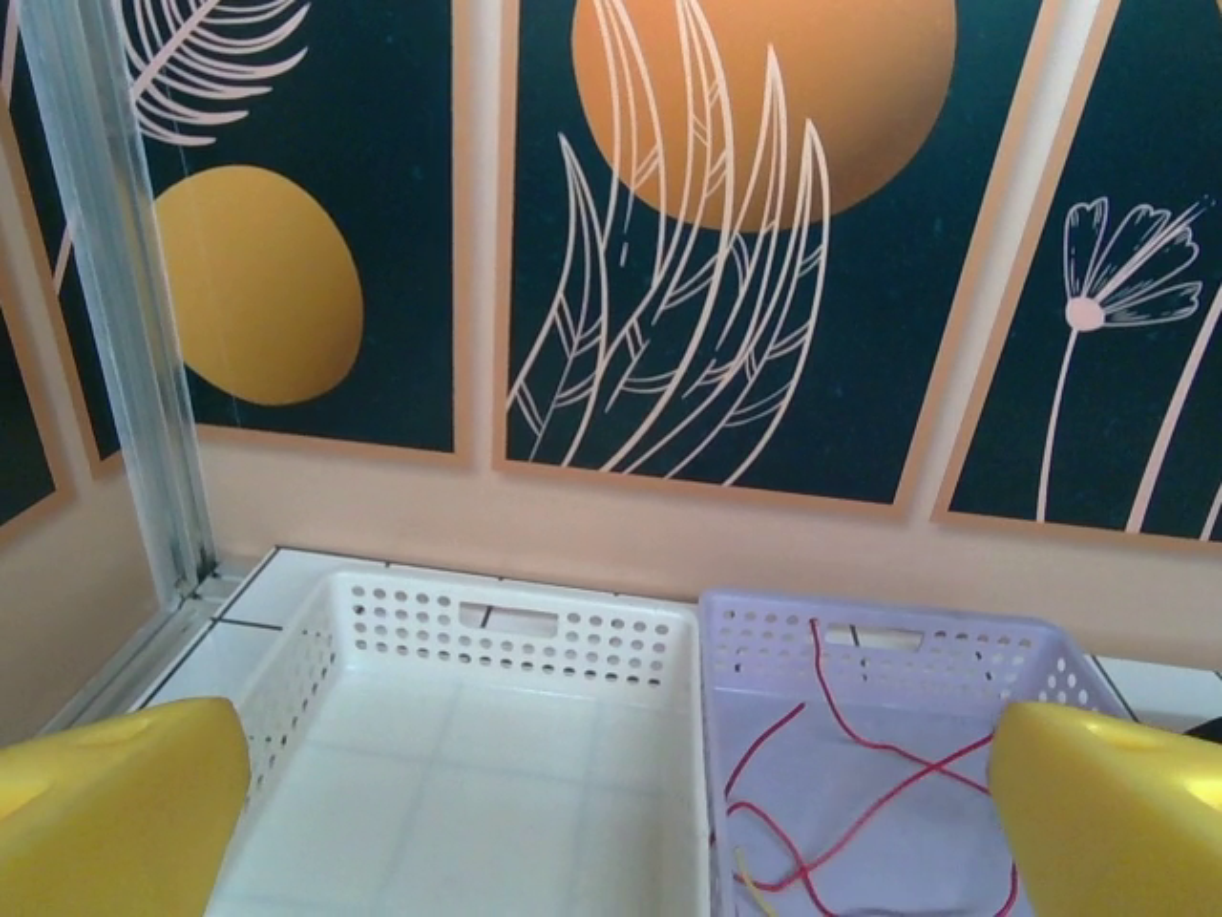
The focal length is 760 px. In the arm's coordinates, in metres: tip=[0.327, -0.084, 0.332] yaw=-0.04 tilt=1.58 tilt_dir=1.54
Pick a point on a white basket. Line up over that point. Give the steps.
White basket: pixel (495, 631)
Going straight down, the gripper lands: below the image
Error right in the image ~ -0.055 m
Error up in the image ~ 0.342 m
Image right, in the arm's axes = (cos(yaw), sin(yaw)) = (cos(-0.04), sin(-0.04)) = (0.999, -0.040)
Image up, in the arm's axes = (-sin(yaw), cos(yaw)) = (0.040, 0.999)
Move = error right * image right + error up * image up = -0.055 * (0.999, -0.040) + 0.342 * (0.040, 0.999) = (-0.041, 0.344) m
Target = tip + move = (0.327, -0.084) + (-0.041, 0.344) = (0.286, 0.260) m
Distance to move = sqrt((-0.041)**2 + 0.344**2) = 0.346 m
Lined up to begin with (within 0.02 m)? 0.346 >= 0.02, so no
